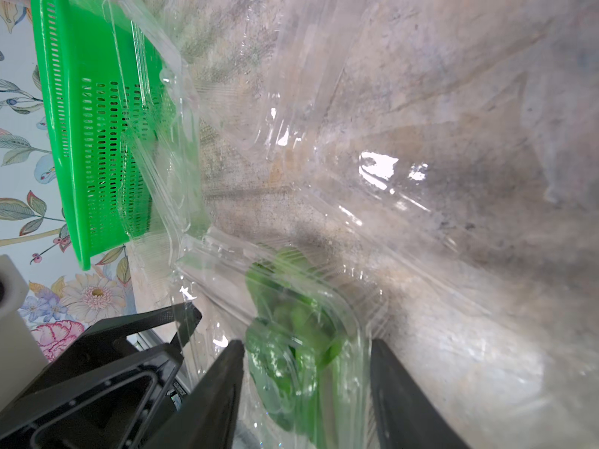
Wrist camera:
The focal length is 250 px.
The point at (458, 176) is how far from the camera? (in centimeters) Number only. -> 11.3
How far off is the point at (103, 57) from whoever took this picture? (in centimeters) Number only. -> 26.7
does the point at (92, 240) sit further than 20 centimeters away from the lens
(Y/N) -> Y
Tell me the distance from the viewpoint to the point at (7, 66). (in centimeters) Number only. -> 50.8
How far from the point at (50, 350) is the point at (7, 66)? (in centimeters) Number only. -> 56.6
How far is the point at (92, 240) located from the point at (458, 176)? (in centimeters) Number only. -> 47.7
